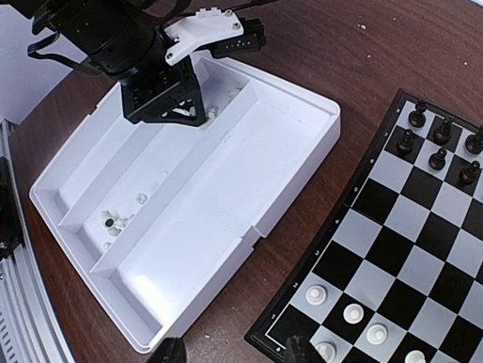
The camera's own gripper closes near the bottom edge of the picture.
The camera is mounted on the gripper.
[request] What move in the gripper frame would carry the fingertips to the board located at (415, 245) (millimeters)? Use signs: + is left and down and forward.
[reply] [-150, 51, 125]
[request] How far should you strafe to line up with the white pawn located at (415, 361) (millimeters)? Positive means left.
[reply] -139
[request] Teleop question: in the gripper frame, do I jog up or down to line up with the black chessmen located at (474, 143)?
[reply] up
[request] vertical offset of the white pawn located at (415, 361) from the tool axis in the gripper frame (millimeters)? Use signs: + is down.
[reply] 111
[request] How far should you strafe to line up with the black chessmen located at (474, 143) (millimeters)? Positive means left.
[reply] -223
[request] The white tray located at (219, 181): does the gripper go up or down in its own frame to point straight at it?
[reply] down
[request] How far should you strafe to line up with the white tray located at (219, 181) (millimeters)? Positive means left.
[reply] 12
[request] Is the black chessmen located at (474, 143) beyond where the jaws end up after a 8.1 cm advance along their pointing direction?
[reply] yes
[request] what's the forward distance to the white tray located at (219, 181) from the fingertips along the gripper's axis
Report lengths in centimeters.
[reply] 23.5
